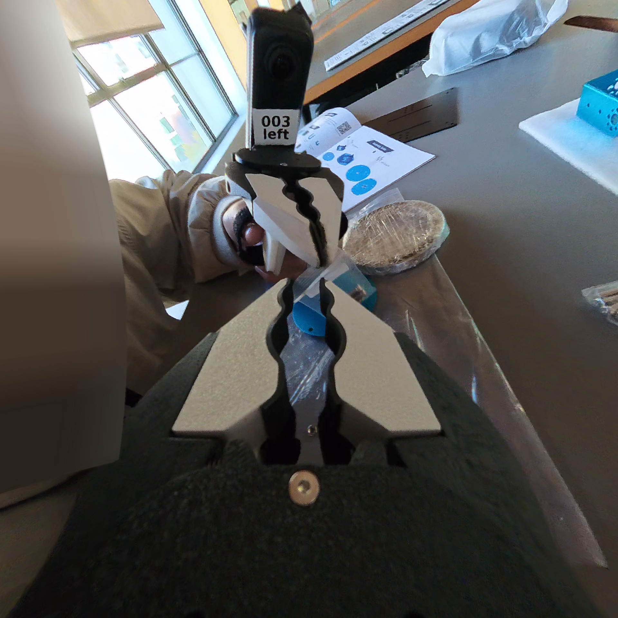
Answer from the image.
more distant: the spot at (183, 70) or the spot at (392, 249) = the spot at (183, 70)
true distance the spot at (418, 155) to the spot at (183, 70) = 432 cm
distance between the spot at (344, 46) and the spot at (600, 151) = 129 cm
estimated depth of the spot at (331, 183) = 20 cm
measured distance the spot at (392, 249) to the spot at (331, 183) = 8 cm
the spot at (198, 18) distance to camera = 338 cm
